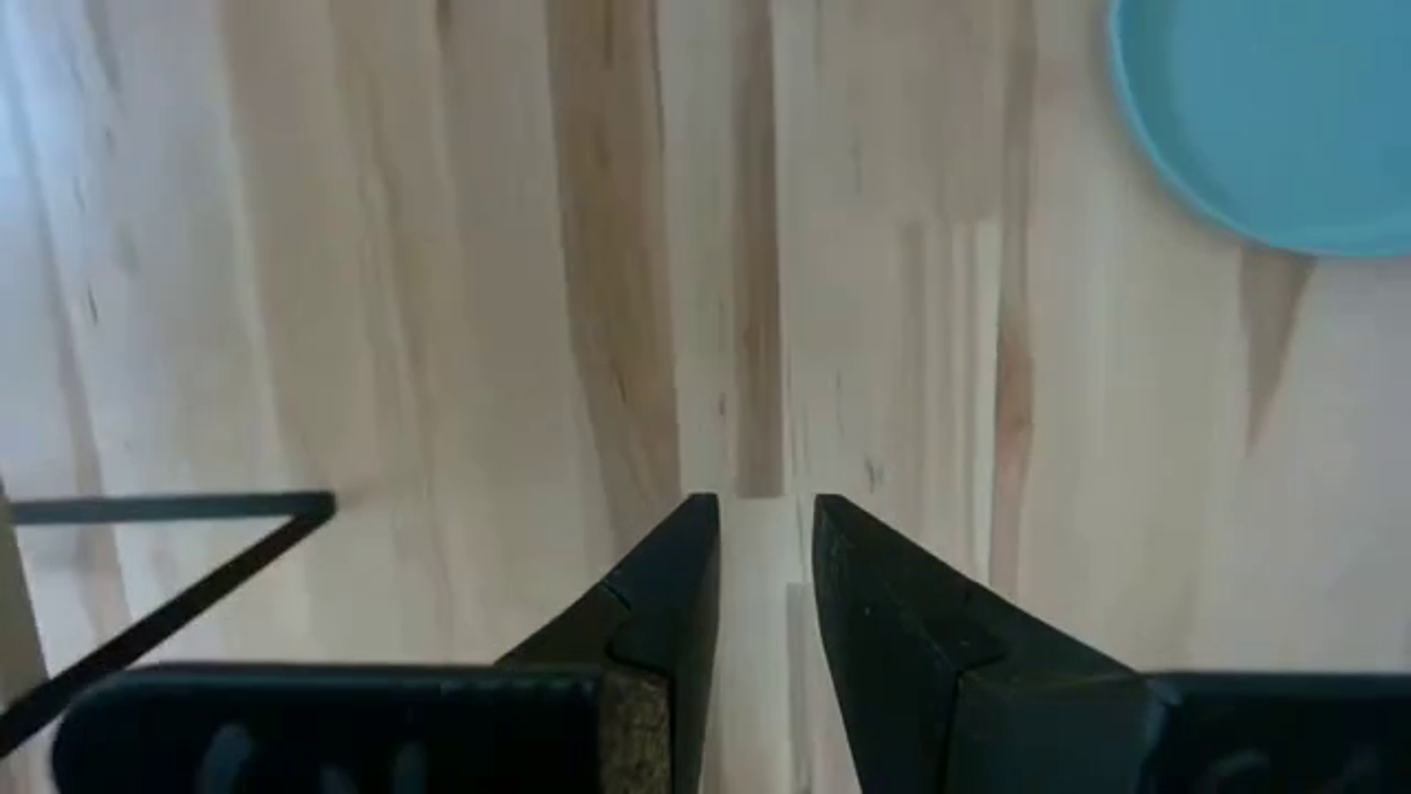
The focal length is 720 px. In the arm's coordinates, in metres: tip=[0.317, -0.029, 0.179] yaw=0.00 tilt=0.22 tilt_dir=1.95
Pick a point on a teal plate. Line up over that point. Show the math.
Teal plate: pixel (1262, 80)
Where the gripper would land: (772, 382)
Error right in the image: about 0.183 m
Error up in the image: about 0.116 m
Image right, in the arm's axes = (cos(yaw), sin(yaw)) = (cos(0.00), sin(0.00)) = (1.000, 0.000)
Image up, in the arm's axes = (-sin(yaw), cos(yaw)) = (0.000, 1.000)
Move = error right * image right + error up * image up = 0.183 * (1.000, 0.000) + 0.116 * (0.000, 1.000) = (0.183, 0.116) m
New position = tip + move = (0.317, -0.029) + (0.183, 0.116) = (0.500, 0.087) m
Length of the move = sqrt(0.183^2 + 0.116^2) = 0.217 m
Lined up before the move (within 0.02 m)? 0.217 >= 0.02, so no
